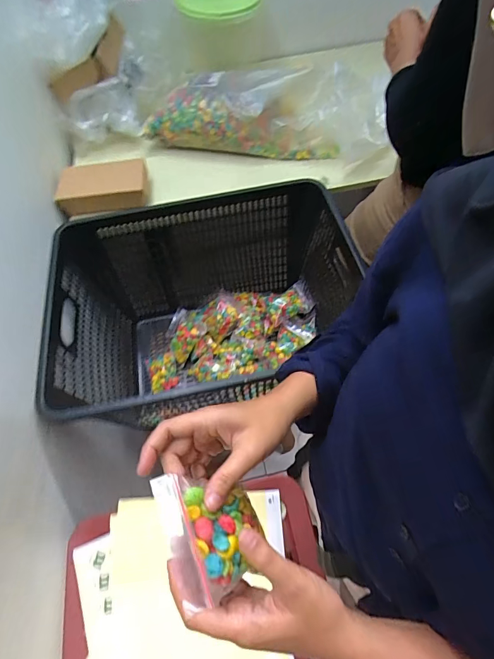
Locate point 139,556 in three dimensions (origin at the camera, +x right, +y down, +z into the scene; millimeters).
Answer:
(-165, 347, 551)

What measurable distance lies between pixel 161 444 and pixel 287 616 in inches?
5.60

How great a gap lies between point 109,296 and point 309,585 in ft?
2.664

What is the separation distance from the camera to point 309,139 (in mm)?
827

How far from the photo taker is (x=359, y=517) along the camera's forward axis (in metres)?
0.305

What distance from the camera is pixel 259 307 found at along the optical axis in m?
0.931

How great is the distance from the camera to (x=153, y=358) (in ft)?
3.104

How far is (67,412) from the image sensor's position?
536mm

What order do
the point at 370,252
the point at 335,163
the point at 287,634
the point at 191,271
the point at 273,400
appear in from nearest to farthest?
1. the point at 287,634
2. the point at 273,400
3. the point at 370,252
4. the point at 335,163
5. the point at 191,271

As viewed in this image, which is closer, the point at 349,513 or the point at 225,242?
the point at 349,513

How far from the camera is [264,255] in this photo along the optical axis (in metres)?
0.926

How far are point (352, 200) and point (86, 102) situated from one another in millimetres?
660

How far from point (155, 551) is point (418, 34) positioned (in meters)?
0.958

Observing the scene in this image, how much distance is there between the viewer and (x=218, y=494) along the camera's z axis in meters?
0.262

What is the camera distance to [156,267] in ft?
2.928

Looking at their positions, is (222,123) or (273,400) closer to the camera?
(273,400)

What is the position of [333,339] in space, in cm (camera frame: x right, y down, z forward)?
(9.6, 1.1, 39.9)

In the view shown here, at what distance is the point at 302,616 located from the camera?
236 mm

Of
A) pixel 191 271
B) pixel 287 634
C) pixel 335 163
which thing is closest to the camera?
pixel 287 634

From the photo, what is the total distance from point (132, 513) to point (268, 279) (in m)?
0.648

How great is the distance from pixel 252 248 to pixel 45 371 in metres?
0.540

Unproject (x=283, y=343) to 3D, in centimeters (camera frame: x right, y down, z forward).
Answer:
(8.8, 3.4, 85.6)

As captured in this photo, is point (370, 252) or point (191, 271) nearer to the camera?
point (370, 252)
